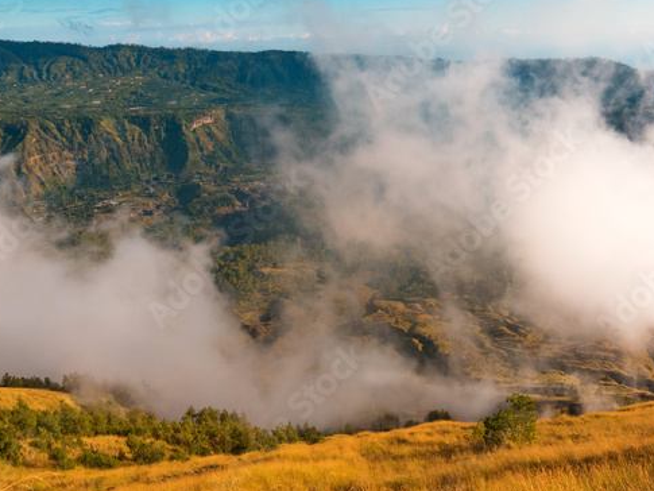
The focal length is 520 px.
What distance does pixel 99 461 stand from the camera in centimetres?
4096

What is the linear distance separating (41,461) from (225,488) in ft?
110

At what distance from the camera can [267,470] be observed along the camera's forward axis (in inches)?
666

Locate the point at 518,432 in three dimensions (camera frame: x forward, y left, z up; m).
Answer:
(22.46, -8.63, -8.37)

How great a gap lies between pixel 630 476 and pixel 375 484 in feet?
21.3

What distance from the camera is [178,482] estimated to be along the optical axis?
18.6 m

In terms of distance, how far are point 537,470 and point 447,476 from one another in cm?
242

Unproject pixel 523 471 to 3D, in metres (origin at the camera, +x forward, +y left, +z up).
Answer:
(11.02, -4.35, -4.96)

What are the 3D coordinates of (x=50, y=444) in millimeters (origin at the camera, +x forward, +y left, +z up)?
(44132, 22638, -16669)

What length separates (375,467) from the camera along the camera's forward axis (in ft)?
57.7

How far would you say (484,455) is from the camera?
671 inches

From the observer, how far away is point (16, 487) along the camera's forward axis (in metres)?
26.3

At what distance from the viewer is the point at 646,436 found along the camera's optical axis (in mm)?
14960

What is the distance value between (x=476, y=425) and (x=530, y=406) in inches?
222

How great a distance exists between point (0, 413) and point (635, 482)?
62.7 metres

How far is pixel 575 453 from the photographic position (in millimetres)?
12923

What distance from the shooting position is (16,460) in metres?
38.6
